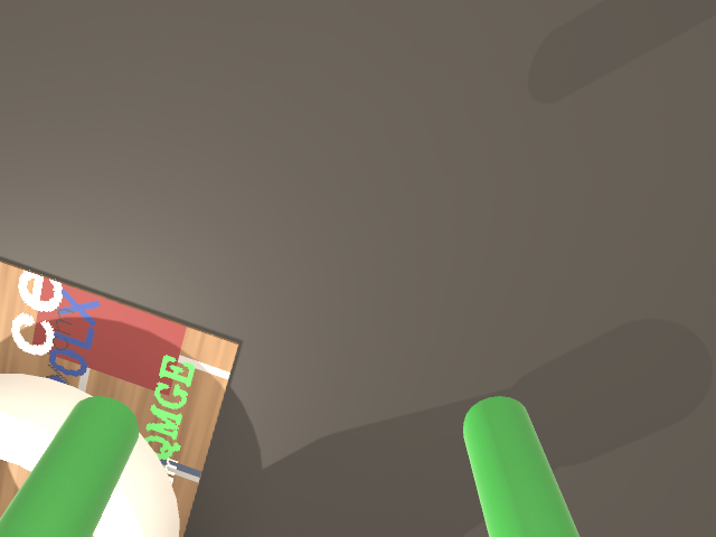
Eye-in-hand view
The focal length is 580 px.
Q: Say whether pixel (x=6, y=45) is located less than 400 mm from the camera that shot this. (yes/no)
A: yes
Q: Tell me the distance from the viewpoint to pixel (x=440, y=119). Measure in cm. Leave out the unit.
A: 17.0
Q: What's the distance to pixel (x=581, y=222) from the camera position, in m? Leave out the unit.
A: 0.174
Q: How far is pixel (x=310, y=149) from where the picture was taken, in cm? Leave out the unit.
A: 17.6
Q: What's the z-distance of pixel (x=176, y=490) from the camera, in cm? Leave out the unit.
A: 21.4
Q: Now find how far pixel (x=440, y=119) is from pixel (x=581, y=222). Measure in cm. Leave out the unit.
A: 5.2
